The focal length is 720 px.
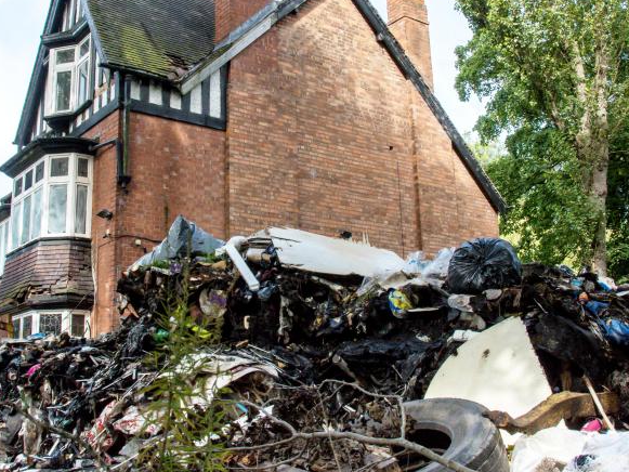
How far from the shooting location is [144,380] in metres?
8.60

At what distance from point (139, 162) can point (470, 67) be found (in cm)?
1164

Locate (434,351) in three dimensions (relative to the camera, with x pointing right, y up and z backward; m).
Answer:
(1.45, -1.39, -8.84)

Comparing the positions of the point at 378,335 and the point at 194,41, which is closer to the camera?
the point at 378,335

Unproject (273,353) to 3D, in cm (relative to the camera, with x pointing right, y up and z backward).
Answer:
(-57, -162, -999)

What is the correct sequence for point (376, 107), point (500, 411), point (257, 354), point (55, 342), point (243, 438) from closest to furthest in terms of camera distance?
point (243, 438), point (500, 411), point (257, 354), point (55, 342), point (376, 107)

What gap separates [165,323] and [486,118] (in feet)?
73.5

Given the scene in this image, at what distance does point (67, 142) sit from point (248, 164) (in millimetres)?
4049

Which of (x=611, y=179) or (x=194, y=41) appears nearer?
(x=194, y=41)

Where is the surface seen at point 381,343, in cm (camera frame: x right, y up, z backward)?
(87, -140, -951)

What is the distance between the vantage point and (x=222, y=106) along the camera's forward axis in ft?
54.3

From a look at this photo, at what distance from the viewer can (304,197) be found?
17.3 m

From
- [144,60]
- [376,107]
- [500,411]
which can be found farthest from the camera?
[376,107]

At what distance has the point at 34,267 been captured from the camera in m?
15.5

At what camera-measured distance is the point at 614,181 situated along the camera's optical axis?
78.7 ft

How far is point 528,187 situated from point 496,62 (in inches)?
179

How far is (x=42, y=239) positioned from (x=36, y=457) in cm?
815

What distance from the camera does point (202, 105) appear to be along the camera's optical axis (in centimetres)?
1622

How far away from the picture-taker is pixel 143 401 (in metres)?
8.52

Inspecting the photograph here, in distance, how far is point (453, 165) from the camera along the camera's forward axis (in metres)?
20.6

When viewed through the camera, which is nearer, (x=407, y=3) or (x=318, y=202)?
(x=318, y=202)

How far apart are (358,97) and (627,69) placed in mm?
9770

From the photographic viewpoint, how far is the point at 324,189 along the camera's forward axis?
17.7 m
